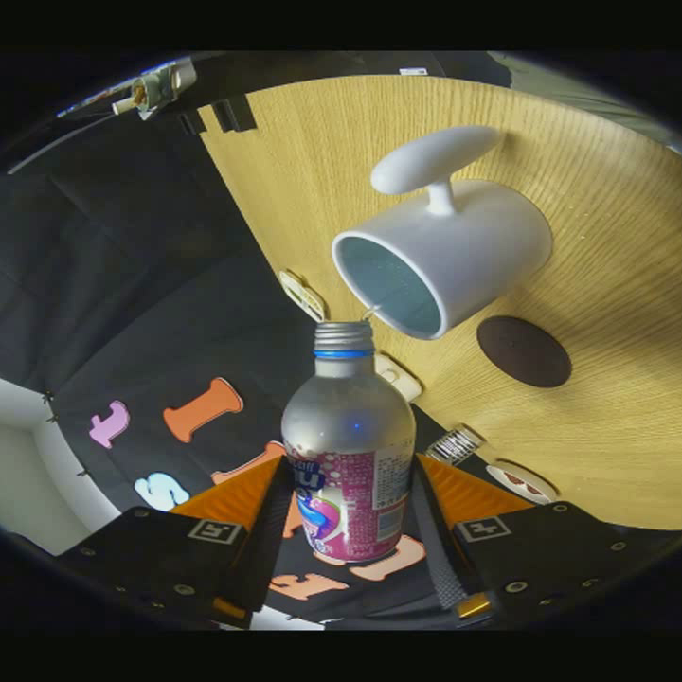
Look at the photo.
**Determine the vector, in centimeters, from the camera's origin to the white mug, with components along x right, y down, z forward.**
4.0, -4.6, 9.2

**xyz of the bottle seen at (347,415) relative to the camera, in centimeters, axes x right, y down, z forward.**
0.3, 2.7, 11.6

